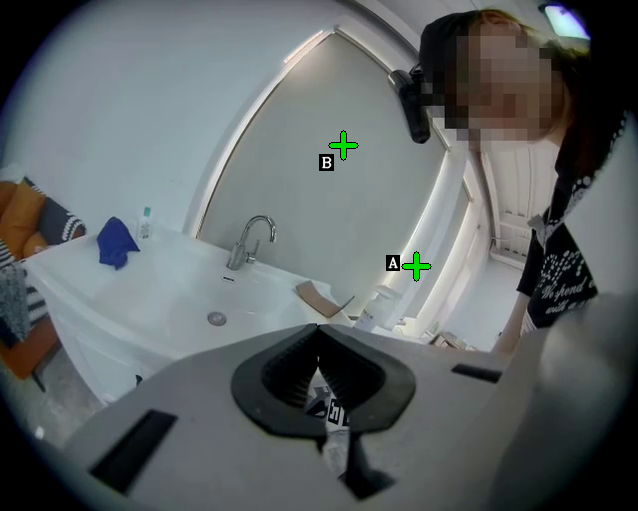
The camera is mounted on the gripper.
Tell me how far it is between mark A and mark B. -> 47.4 inches
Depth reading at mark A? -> 49.7 inches
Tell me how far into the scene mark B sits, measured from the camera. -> 32.2 inches
